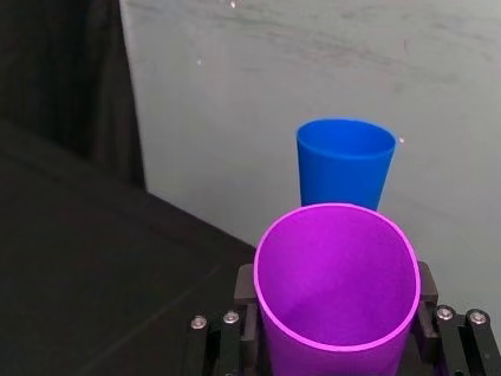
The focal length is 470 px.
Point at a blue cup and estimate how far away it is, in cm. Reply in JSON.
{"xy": [344, 162], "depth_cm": 26.9}
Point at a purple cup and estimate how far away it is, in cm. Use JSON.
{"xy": [336, 292], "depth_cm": 17.1}
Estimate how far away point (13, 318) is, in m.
0.367
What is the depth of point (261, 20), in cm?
73.0
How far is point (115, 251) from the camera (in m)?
0.452
